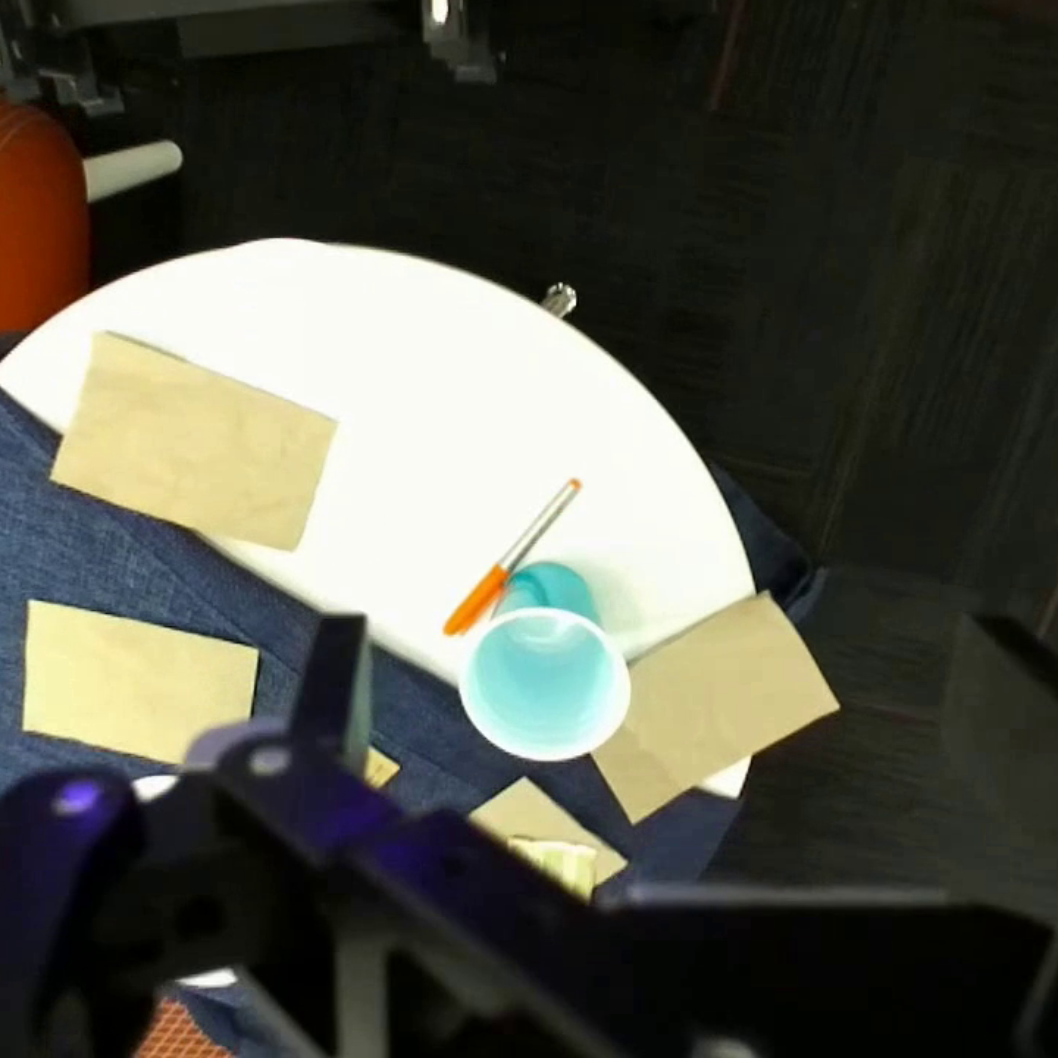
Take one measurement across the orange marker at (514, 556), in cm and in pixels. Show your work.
Physical span ≈ 13.8 cm
Edges: (449, 635), (579, 481)
Span in the image = √((579 - 449)² + (635 - 481)²) = 202 px
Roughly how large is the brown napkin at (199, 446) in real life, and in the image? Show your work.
Physical span ≈ 16.0 cm
Edges: (78, 407), (316, 484)
Span in the image = √((316 - 78)² + (484 - 407)²) = 250 px
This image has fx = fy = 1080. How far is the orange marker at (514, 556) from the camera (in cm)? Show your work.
Depth = focal length · physical span / span in the image = 1080 · 13.8 / 202 = 73.8 cm
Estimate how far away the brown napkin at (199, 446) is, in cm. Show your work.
Depth = focal length · physical span / span in the image = 1080 · 16.0 / 250 = 69.1 cm
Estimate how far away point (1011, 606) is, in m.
1.555
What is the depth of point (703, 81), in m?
1.354
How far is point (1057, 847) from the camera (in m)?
0.132
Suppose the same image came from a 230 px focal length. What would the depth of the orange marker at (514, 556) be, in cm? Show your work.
Depth = focal length · physical span / span in the image = 230 · 13.8 / 202 = 15.7 cm
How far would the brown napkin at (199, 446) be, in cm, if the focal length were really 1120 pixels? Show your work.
Depth = focal length · physical span / span in the image = 1120 · 16.0 / 250 = 71.7 cm
